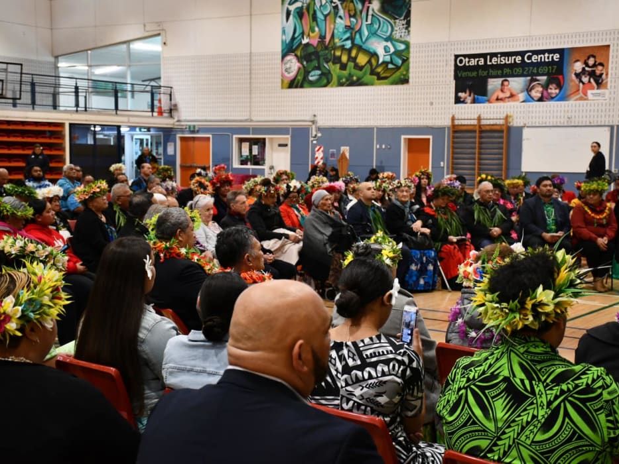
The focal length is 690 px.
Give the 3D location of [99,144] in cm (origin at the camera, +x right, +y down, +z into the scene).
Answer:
(-562, -235, 1840)

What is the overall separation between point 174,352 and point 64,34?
2045cm

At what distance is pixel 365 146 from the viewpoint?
55.5 ft

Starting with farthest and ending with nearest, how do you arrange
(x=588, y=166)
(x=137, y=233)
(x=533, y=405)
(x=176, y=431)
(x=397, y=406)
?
(x=588, y=166) → (x=137, y=233) → (x=397, y=406) → (x=533, y=405) → (x=176, y=431)

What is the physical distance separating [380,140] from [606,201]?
23.9 feet

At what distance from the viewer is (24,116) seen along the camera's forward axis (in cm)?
1669

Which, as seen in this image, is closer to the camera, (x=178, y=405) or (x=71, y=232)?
(x=178, y=405)

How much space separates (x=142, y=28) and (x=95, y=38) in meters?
1.70

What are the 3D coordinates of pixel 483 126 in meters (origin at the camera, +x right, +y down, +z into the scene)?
(3.88, -2.35, 15.21)

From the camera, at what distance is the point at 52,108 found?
66.9 feet

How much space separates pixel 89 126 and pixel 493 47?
10.4 meters

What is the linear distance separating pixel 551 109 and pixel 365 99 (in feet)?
14.6

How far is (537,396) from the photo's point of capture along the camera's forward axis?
2.03 meters

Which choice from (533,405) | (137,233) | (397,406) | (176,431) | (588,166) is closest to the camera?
(176,431)

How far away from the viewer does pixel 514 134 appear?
15.0 m

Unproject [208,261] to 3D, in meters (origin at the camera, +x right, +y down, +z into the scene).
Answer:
(-0.76, 0.22, 5.18)

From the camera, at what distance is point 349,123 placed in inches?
671

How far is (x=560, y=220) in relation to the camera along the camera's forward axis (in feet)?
28.5

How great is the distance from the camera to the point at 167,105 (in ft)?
64.3

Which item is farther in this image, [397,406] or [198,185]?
[198,185]

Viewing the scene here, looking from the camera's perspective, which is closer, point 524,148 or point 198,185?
point 198,185

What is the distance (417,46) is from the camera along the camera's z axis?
15.9 meters

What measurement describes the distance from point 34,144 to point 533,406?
17216 millimetres
